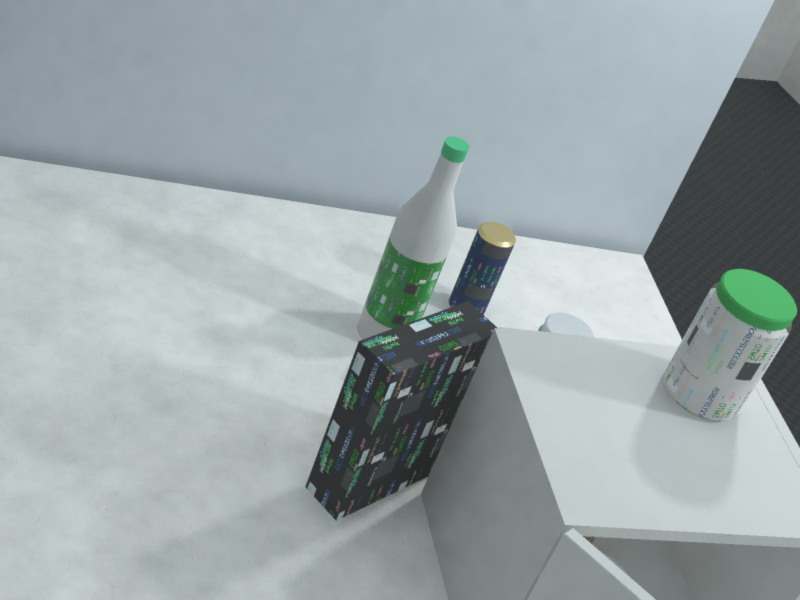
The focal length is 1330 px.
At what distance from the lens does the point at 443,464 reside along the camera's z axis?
4.818ft

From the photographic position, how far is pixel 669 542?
1.561m

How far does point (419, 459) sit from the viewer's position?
1.501 meters

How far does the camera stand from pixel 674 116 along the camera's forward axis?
193.2 centimetres

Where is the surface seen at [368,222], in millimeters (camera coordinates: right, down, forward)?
(-46, -112, 1923)

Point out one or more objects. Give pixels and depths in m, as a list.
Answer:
- box (397, 408): 1.377 m
- jar (730, 344): 1.300 m

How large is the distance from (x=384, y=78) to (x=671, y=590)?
77.8cm

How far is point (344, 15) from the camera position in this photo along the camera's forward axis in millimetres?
1744

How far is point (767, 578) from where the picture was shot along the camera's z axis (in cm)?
137.6

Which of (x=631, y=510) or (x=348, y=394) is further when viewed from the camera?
(x=348, y=394)

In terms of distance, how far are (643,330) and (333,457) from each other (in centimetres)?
65.9

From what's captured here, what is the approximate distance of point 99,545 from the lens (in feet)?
4.377

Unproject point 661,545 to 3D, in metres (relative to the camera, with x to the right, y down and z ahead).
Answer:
(0.307, 0.288, 1.558)

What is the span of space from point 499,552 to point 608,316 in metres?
0.685

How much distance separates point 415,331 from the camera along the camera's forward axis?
138.8 cm

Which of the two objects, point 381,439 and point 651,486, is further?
point 381,439

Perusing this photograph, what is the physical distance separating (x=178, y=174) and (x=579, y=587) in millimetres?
938
